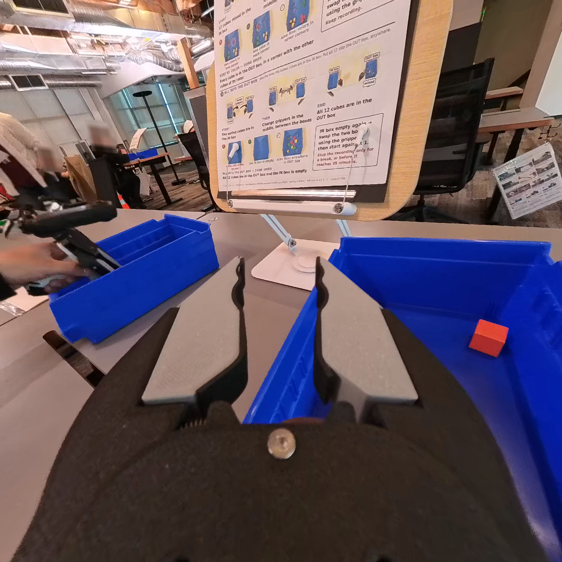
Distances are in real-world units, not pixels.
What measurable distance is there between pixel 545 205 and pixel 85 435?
252.9 cm

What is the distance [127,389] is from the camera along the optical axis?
64mm

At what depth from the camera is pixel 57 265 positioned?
0.382 m

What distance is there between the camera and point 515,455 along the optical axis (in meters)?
0.190

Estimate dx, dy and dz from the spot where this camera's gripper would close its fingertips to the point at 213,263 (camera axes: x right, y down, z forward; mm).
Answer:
(-150, -25, 371)

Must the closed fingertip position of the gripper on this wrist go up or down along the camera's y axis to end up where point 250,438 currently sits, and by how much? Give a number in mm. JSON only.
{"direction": "down", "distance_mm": 48}

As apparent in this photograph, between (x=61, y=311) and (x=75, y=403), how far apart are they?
130mm

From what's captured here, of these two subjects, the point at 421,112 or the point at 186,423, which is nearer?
the point at 186,423

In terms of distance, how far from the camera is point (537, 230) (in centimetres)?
43.2

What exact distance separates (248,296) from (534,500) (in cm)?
37.8

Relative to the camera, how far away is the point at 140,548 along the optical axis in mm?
37

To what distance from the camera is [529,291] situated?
0.811 ft

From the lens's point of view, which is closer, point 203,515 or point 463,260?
point 203,515

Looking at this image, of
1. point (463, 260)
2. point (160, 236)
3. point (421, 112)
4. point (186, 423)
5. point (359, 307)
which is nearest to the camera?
point (186, 423)

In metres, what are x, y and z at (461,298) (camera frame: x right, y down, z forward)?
(0.230, 0.022, 0.301)

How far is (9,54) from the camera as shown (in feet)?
13.290

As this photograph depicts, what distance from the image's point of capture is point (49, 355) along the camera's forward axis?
39.7cm

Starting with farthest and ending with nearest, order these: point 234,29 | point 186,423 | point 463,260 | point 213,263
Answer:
point 213,263 > point 234,29 > point 463,260 > point 186,423

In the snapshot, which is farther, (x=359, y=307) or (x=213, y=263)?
(x=213, y=263)

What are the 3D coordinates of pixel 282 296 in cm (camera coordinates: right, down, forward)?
(0.3, 2.8, 41.2)

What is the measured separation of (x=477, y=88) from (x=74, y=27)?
5353 mm

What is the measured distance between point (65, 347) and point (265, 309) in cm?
35.4

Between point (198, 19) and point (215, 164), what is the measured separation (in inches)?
282.81

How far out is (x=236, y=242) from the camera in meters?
0.636

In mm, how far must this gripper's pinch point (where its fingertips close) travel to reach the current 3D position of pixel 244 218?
669

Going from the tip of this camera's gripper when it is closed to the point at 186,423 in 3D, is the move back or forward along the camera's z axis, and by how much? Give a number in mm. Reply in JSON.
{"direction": "back", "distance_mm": 93}

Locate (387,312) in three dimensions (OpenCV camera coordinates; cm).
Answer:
(4.1, 1.2, 9.1)
